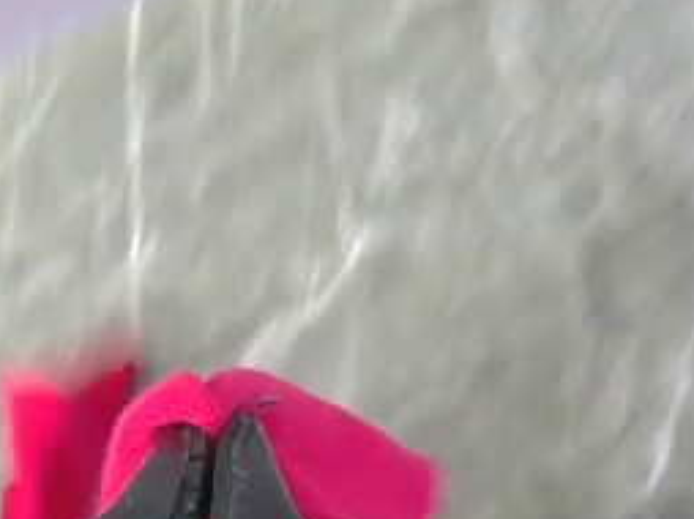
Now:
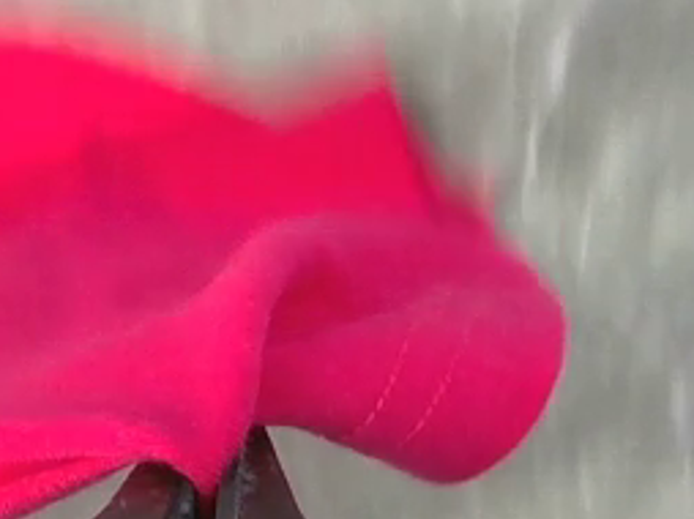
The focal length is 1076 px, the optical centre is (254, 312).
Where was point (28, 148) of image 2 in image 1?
out of view
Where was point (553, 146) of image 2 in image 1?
[669, 513]
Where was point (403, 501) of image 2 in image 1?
out of view
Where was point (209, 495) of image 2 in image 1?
on the gripper
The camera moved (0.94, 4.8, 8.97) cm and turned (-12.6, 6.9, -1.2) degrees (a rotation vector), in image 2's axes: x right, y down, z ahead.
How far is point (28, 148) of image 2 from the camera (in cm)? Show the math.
In image 1: out of view, so can't triangulate
Estimated depth ≈ 43.5 cm
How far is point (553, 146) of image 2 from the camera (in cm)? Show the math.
In image 1: (669, 513)
Lens distortion: small
Without the rotation = (669, 513) rotated by (12.6, -6.9, 1.2) degrees = (519, 278)
Shift in y = 278 − 146 = 132 px
Pixels from centre = 278 − 312 = -34 px
Depth = (focal length × move down − pixels from centre × move ahead) ÷ shift = (1076 × 4.8 − (-34) × 8.97) ÷ 132 = (5164.8 − (-304.98)) ÷ 132 = 5469.78 ÷ 132 = 41.4 cm
